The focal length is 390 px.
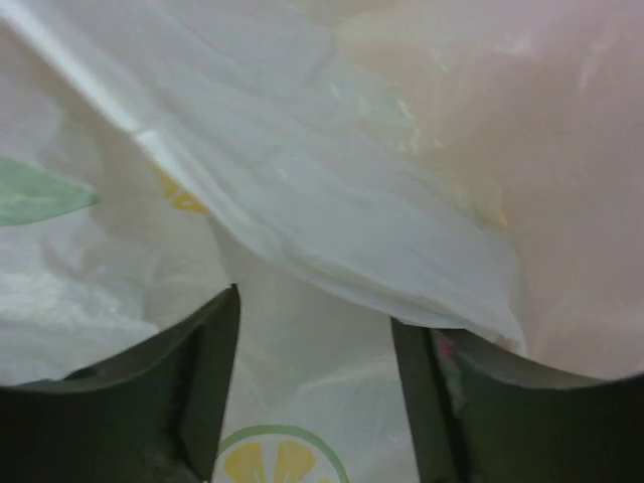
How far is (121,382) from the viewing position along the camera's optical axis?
0.065 metres

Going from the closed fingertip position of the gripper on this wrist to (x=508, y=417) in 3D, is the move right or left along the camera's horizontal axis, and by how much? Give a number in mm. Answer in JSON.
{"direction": "right", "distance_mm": 30}

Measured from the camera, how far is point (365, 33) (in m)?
0.133

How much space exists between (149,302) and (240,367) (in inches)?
1.64

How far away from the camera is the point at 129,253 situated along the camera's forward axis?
0.125m

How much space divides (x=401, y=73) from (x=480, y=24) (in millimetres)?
30

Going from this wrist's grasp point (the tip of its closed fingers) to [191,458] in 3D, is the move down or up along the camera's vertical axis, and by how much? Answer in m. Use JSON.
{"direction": "down", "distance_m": 0.031}

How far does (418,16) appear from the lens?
0.131m

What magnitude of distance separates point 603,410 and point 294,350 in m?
0.110

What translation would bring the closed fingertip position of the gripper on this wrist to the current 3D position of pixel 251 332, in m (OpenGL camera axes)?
(-0.023, -0.012, 0.005)

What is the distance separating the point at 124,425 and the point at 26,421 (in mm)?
18

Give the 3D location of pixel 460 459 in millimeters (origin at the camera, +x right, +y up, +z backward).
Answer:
(28, -43, -78)

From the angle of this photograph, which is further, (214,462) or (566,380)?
(214,462)

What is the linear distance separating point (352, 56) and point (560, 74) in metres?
0.072

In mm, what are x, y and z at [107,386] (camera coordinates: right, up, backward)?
(-33, -22, -61)

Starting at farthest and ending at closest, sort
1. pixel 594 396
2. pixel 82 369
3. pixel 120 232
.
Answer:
pixel 120 232
pixel 82 369
pixel 594 396

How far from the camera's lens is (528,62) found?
132 mm

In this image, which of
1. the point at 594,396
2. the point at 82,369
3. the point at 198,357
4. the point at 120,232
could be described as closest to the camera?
the point at 594,396

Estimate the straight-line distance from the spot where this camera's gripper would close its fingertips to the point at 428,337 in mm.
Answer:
57

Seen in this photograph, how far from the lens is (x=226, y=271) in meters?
0.134

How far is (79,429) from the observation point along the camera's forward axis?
0.052m

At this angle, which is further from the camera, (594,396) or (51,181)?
(51,181)

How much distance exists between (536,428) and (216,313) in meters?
0.088

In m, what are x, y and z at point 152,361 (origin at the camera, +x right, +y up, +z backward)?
(-0.035, -0.025, -0.081)

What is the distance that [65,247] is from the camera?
118 millimetres

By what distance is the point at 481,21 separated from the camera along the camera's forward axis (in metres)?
0.130

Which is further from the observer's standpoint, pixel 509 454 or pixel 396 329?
pixel 396 329
